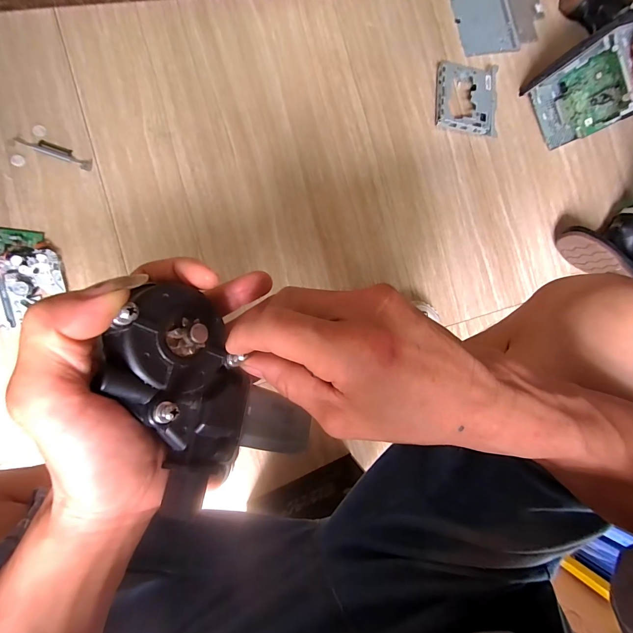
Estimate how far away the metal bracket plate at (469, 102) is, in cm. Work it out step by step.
Edges: (465, 66), (466, 132)
Real size ≈ 14.5 cm
Size in pixels = √((466 − 465)² + (132 − 66)²) = 66 px
Focal length ≈ 330 px
Distance from the camera = focal length × real size ÷ size in pixels = 330 × 14.5 ÷ 66 = 72.5 cm
